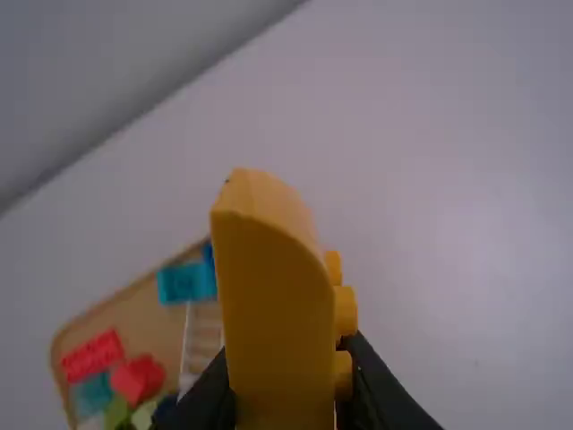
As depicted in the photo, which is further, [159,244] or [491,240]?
[159,244]

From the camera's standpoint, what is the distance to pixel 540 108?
268mm

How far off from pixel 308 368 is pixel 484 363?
25.4 cm

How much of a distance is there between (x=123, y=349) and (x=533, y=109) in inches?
16.43

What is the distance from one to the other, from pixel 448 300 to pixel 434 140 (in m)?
0.129

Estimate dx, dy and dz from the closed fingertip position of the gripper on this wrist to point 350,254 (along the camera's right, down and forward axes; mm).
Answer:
(47, -4, 199)

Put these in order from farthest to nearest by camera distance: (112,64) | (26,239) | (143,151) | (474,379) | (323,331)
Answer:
(26,239) > (143,151) > (112,64) > (474,379) > (323,331)

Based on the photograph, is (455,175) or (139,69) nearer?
(455,175)

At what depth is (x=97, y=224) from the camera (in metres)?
0.364

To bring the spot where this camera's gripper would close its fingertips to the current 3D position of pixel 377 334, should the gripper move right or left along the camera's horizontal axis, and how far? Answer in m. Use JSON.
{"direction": "right", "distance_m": 0.067}

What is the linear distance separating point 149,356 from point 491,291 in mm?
304

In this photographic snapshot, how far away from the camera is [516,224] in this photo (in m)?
0.264

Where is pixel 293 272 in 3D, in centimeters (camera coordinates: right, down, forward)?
(0.0, 0.9, 6.0)

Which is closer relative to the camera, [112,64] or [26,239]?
[112,64]

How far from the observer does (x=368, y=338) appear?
28.4 centimetres

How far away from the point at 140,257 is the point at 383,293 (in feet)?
0.772

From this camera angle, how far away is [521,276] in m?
0.260

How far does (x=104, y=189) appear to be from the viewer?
1.202ft

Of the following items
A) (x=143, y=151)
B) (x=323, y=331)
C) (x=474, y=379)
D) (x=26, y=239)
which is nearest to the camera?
(x=323, y=331)

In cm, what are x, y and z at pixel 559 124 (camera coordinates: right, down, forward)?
(20.2, -7.1, 26.3)

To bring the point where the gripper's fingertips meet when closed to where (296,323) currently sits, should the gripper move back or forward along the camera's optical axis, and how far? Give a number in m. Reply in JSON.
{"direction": "back", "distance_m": 0.032}

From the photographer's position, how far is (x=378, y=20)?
0.308 metres

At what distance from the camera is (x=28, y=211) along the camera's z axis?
391 mm

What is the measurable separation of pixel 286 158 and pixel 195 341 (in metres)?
0.183

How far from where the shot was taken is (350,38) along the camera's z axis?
31.3 cm

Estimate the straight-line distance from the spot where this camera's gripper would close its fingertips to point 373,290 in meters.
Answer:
0.204

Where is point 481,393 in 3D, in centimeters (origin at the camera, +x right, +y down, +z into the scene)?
(14.0, 13.2, 26.0)
